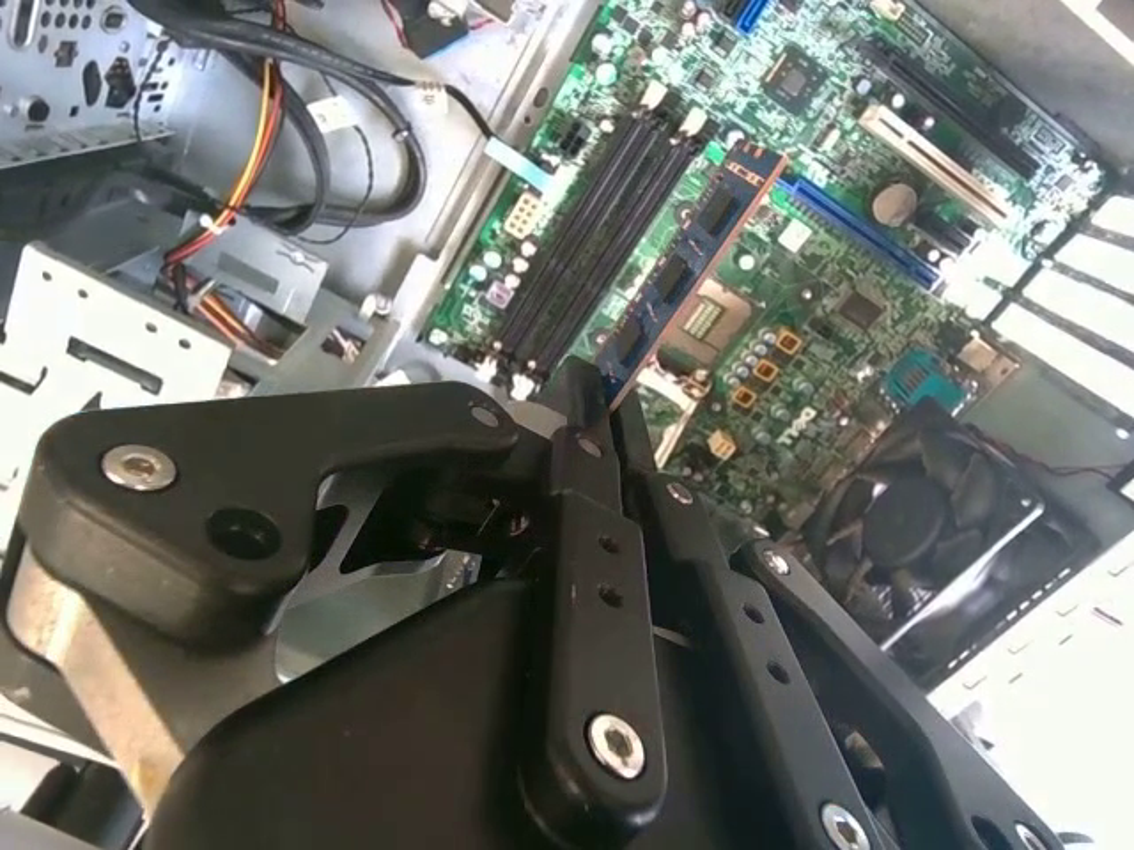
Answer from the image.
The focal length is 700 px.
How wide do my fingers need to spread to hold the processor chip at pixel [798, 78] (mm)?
22 mm.
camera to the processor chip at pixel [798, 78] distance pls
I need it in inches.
12.1 in.
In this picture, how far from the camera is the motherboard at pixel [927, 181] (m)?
0.328 m.
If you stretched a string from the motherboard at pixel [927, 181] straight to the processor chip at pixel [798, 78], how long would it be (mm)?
81 mm.
